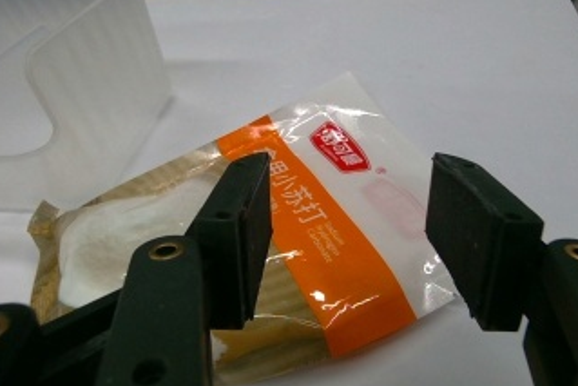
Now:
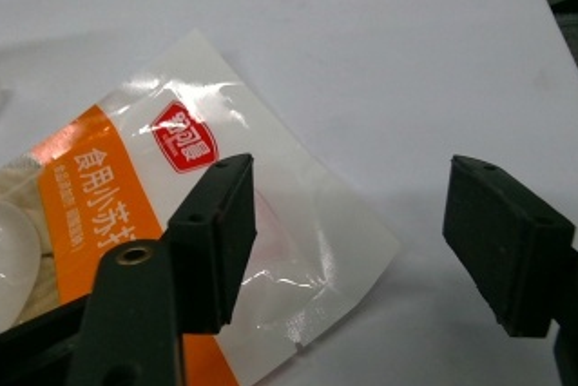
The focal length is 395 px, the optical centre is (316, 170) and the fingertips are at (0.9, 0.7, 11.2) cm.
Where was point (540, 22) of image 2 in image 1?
out of view
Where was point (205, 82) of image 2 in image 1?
[355, 110]
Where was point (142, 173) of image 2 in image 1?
[312, 168]
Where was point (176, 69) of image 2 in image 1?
[332, 98]
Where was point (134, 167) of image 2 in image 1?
[305, 164]
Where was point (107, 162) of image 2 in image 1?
[279, 157]
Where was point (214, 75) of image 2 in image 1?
[361, 106]
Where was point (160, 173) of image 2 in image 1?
[327, 170]
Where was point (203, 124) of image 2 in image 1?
[354, 141]
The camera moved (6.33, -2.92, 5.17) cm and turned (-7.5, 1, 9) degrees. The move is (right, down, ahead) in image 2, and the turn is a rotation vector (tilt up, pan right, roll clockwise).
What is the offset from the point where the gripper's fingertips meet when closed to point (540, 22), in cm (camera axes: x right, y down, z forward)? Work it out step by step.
Same point in image 1: out of view, so can't triangulate
Depth ~ 17.3 cm
Right of the camera = (x - centre x) * depth / focal length = (540 - 316) * 17.3 / 395 = 9.8 cm
Down from the camera = (y - centre y) * depth / focal length = (22 - 170) * 17.3 / 395 = -6.5 cm
From the fingertips = (right, down, depth) - fingertips = (9.8, -6.5, 17.3) - (0.9, 0.7, 11.2) = (8.9, -7.2, 6.1) cm
Would closing now pinch that exact spot? no
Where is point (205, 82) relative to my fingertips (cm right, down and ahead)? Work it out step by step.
Same point in image 1: (355, 110)
Lens distortion: small
Corrected for the turn = (355, 110) rotated by (7.5, -1, -9) degrees = (335, 51)
Shift in x = 335 - 205 = 130 px
Pixels from centre = 335 - 316 = 19 px
Depth = (focal length * move right - pixels from centre * move ahead) / shift = (395 * 6.33 - 19 * 5.17) / 130 = (2500.35 - 98.23) / 130 = 2402.12 / 130 = 18.5 cm
Right of the camera = (x - centre x) * depth / focal length = (205 - 316) * 18.5 / 395 = -5.2 cm
Down from the camera = (y - centre y) * depth / focal length = (82 - 170) * 18.5 / 395 = -4.1 cm
From the fingertips = (right, down, depth) - fingertips = (-5.2, -4.1, 18.5) - (0.9, 0.7, 11.2) = (-6.1, -4.8, 7.3) cm
Would closing now pinch that exact spot? no
